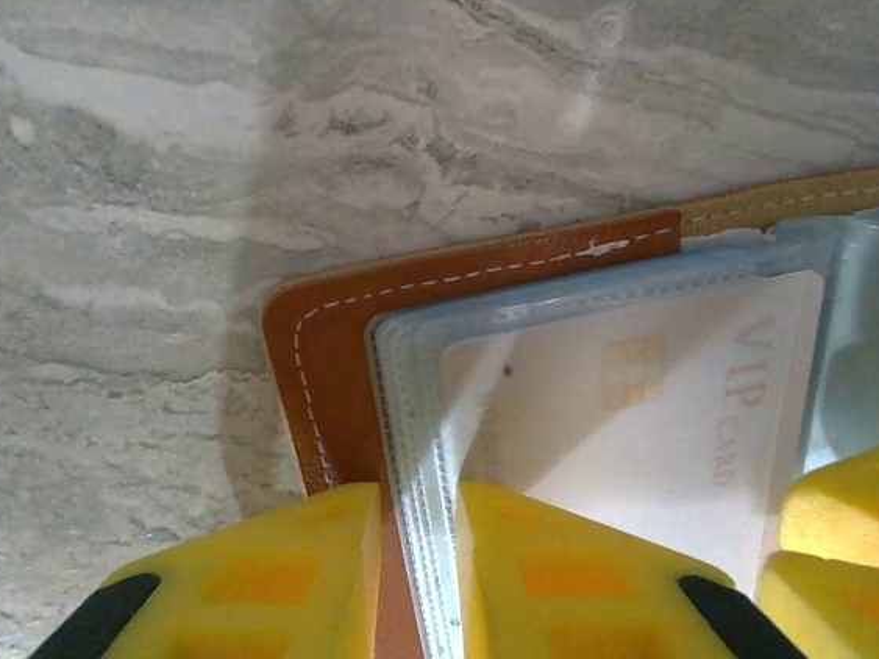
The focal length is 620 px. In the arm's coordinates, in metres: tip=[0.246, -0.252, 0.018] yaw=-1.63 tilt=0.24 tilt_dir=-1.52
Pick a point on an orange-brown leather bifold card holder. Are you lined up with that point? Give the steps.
Orange-brown leather bifold card holder: at (316, 319)
Where the gripper would land: (417, 515)
Error right in the image ≈ -0.012 m
Error up in the image ≈ 0.034 m
Image right, in the arm's axes = (cos(yaw), sin(yaw)) = (cos(-1.63), sin(-1.63)) = (-0.059, -0.998)
Image up, in the arm's axes = (-sin(yaw), cos(yaw)) = (0.998, -0.059)
Move = error right · image right + error up · image up = -0.012 · (-0.059, -0.998) + 0.034 · (0.998, -0.059) = (0.035, 0.010) m
Goal = tip + move = (0.246, -0.252) + (0.035, 0.010) = (0.281, -0.242) m
Length of the move = √(0.035² + 0.010²) = 0.036 m
Lined up (within 0.02 m)? 0.036 ≥ 0.02, so no
